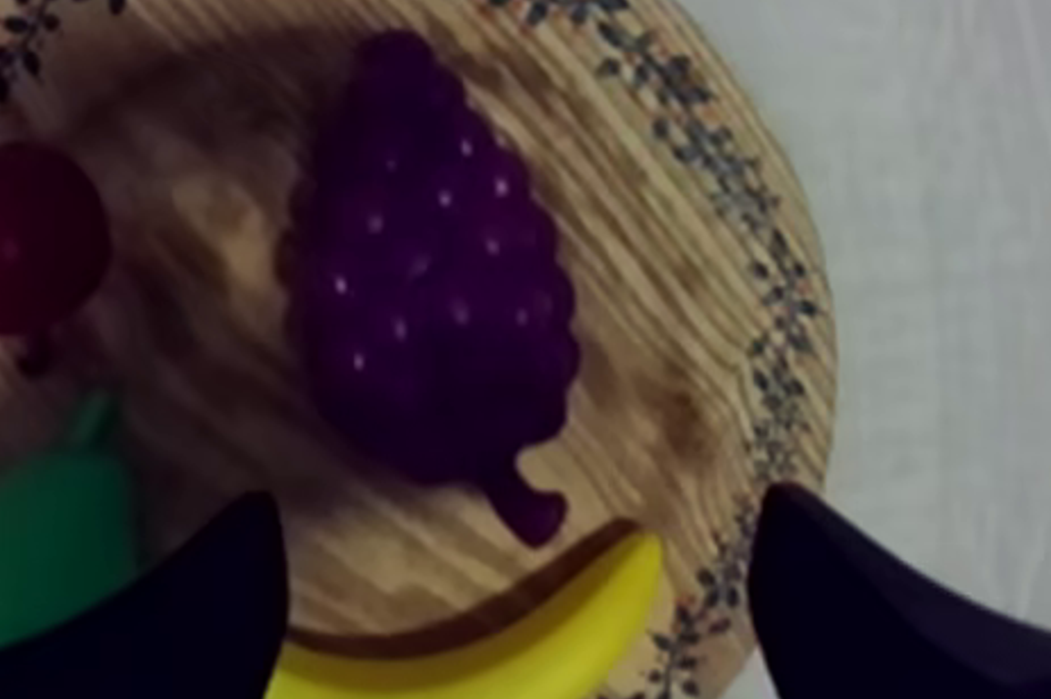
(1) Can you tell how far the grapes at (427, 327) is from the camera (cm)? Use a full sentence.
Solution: From the lens, the grapes at (427, 327) is about 20.7 cm away.
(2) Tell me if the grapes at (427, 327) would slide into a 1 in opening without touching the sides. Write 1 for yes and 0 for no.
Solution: 0
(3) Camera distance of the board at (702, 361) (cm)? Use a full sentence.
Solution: The estimated depth of the board at (702, 361) from the camera is 27.2 cm.
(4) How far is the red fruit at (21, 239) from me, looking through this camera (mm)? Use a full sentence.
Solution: In camera coordinates, the red fruit at (21, 239) has a depth of 188 mm.
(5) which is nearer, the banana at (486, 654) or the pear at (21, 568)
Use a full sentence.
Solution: Of the two, the banana at (486, 654) and the pear at (21, 568), the one nearest the camera is the pear.
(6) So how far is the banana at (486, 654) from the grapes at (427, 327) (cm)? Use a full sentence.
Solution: The banana at (486, 654) and the grapes at (427, 327) are 10.3 cm apart.
